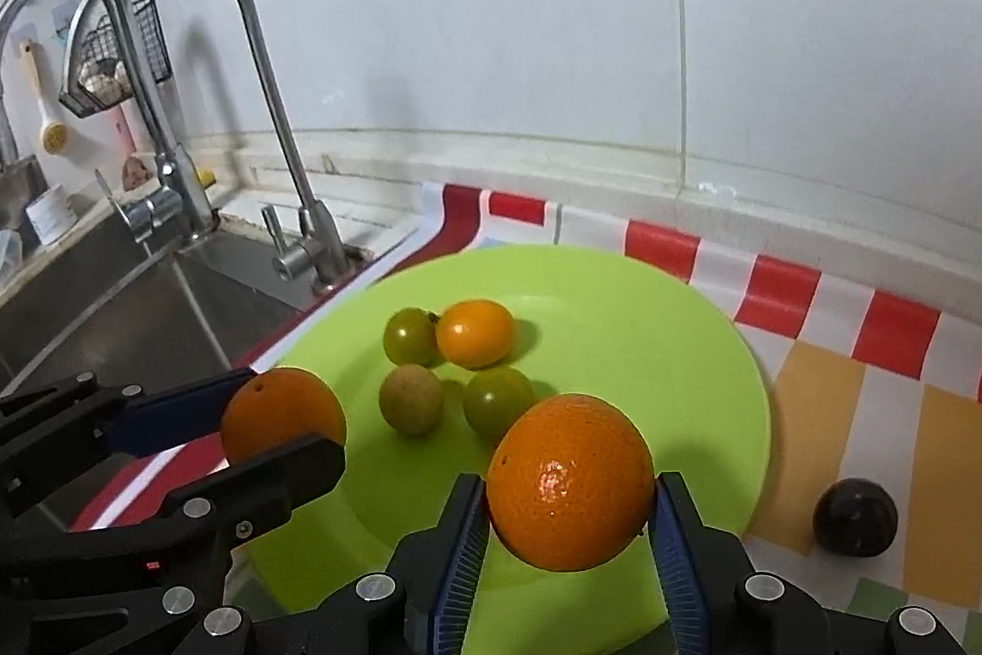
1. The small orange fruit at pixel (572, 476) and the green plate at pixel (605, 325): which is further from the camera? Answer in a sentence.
As for the small orange fruit at pixel (572, 476) and the green plate at pixel (605, 325), the farther away is the green plate.
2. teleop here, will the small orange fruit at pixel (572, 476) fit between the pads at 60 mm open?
Yes.
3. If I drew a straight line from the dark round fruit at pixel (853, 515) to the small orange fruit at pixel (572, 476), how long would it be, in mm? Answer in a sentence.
In the real scene, the dark round fruit at pixel (853, 515) and the small orange fruit at pixel (572, 476) are separated by 104 mm, point to point.
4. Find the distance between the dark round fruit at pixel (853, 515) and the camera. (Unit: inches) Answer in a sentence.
The dark round fruit at pixel (853, 515) lies at roughly 5.7 in from the camera.
